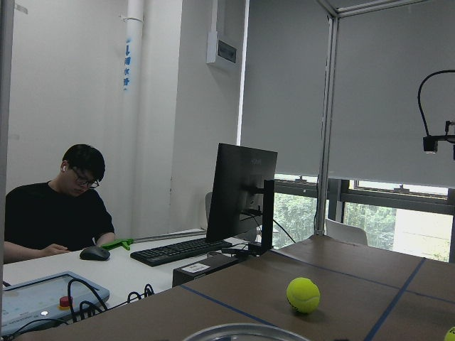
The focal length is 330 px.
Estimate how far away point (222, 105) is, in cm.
291.7
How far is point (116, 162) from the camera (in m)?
2.657
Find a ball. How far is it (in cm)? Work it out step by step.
Pixel: (302, 291)
Edges: (303, 278), (303, 312)
Size in pixels = 312 - 278 = 34 px
Physical size: about 6.5 cm
Distance = focal length * physical size / size in pixels = 330 * 6.5 / 34 = 63.1 cm
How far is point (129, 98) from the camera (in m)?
2.579
